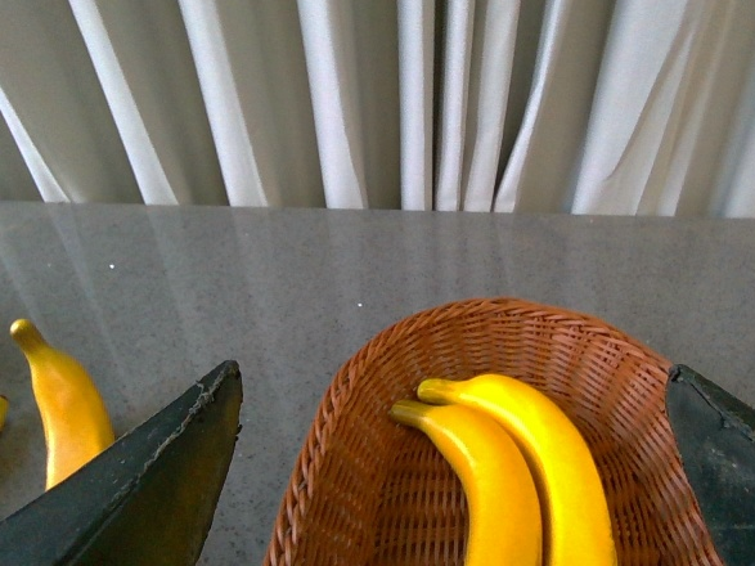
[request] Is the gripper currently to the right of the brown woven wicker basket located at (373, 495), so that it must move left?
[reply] yes
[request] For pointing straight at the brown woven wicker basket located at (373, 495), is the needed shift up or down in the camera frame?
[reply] Camera frame says down.
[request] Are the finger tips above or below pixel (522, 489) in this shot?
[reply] The finger tips appear above pixel (522, 489) in the shot.
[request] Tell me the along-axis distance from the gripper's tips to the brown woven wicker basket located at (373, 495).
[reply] 4.8 in ahead.
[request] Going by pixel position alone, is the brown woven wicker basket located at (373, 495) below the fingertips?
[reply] Yes.
